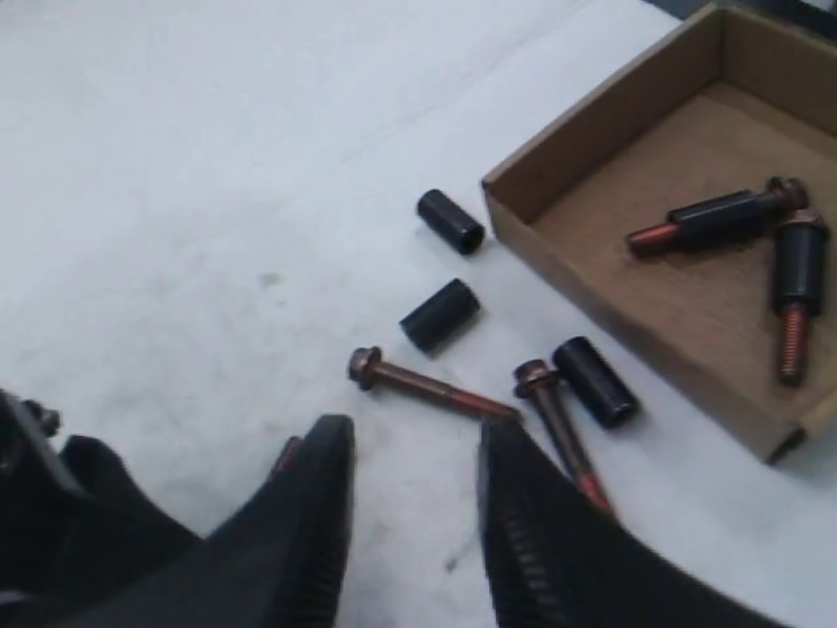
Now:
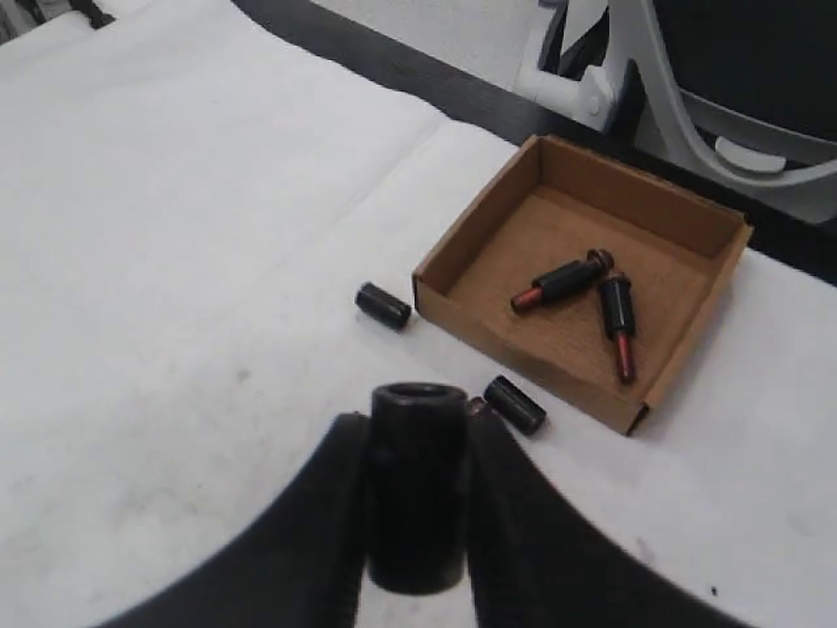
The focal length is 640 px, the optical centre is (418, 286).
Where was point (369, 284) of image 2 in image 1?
[436, 192]
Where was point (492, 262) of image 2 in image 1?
[618, 181]
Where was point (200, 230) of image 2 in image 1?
[276, 110]
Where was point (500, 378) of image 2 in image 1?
[580, 341]
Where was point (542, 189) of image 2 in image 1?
[720, 88]
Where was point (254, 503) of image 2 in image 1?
[239, 432]
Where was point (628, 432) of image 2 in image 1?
[770, 458]
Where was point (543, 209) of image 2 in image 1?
[714, 116]
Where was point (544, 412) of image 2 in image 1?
[637, 401]
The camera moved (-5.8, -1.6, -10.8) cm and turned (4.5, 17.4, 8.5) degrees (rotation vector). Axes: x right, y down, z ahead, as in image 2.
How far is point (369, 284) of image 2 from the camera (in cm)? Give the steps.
Match in image 1: (436, 192)
Lens distortion: small
With the camera's turn undone = (436, 192) rotated by (-4.5, -17.4, -8.5) degrees = (227, 253)
Disparity in x = 227 - 369 = -142 px
Pixels from centre = 227 - 418 = -191 px
Depth = (focal length * move right - pixels from centre * move ahead) / disparity = (640 * (-5.8) - (-191) * (-10.8)) / (-142) = (-3712 - 2062.8) / (-142) = -5774.8 / (-142) = 40.7 cm
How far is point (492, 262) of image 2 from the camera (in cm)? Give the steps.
Match in image 1: (618, 181)
Lens distortion: small
With the camera's turn undone = (618, 181) rotated by (-4.5, -17.4, -8.5) degrees = (404, 223)
Disparity in x = 404 - 492 = -88 px
Pixels from centre = 404 - 418 = -14 px
Depth = (focal length * move right - pixels from centre * move ahead) / disparity = (640 * (-5.8) - (-14) * (-10.8)) / (-88) = (-3712 - 151.2) / (-88) = -3863.2 / (-88) = 43.9 cm
